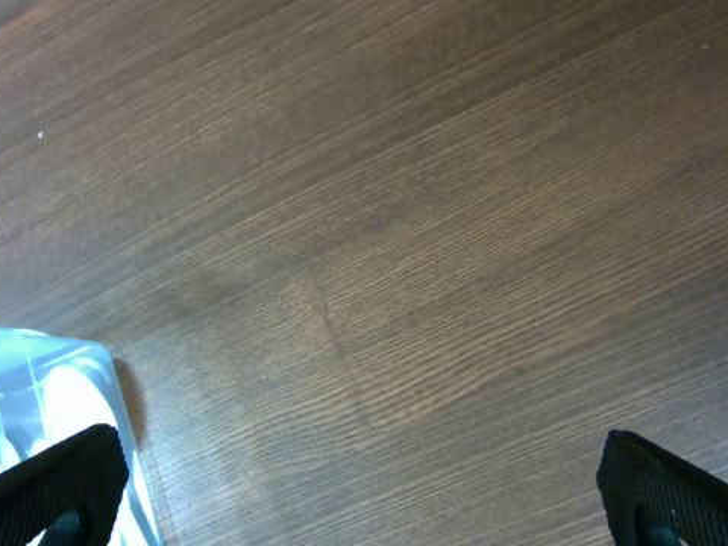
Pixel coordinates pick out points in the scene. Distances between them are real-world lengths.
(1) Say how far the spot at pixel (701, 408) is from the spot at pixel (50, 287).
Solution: 37.7 cm
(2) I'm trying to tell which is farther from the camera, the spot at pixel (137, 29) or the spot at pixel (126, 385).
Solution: the spot at pixel (137, 29)
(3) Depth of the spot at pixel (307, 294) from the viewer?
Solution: 28.1 cm
